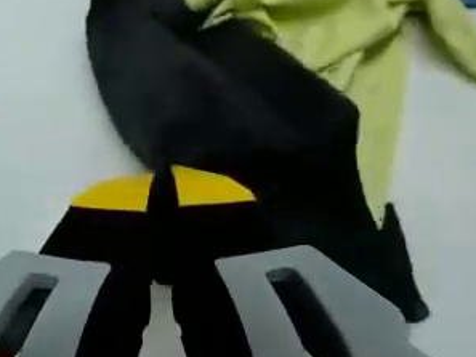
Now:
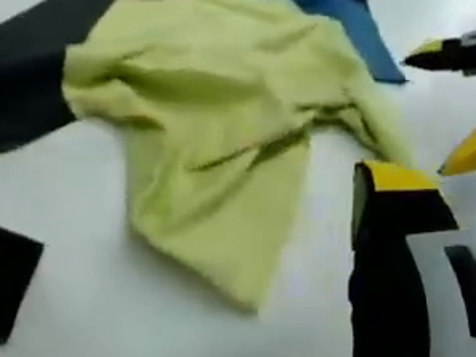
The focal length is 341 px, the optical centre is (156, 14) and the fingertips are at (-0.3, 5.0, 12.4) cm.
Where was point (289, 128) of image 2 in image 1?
[388, 26]
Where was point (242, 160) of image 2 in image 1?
[347, 66]
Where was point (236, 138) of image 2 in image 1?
[340, 44]
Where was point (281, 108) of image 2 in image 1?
[376, 6]
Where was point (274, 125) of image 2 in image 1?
[374, 25]
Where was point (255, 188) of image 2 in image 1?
[364, 91]
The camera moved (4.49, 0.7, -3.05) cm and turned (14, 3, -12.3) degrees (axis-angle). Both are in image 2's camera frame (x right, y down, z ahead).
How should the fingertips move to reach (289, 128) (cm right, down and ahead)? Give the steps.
Same point in image 1: (388, 26)
Lens distortion: too large to triangulate
Estimated depth ≈ 22.6 cm
Right of the camera ≈ 9.7 cm
Down from the camera ≈ 8.4 cm
Offset = (right, down, depth) − fingertips = (9.7, 8.4, 22.6) − (-0.3, 5.0, 12.4) = (10.0, 3.4, 10.2) cm
Is that point where the fingertips would close? no
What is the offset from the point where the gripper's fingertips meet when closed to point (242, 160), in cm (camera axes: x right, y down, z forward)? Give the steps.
Same point in image 1: (347, 66)
Lens distortion: too large to triangulate
Estimated depth ≈ 21.0 cm
Right of the camera ≈ 5.8 cm
Down from the camera ≈ 9.9 cm
Offset = (right, down, depth) − fingertips = (5.8, 9.9, 21.0) − (-0.3, 5.0, 12.4) = (6.1, 4.9, 8.6) cm
Is that point where the fingertips would close? no
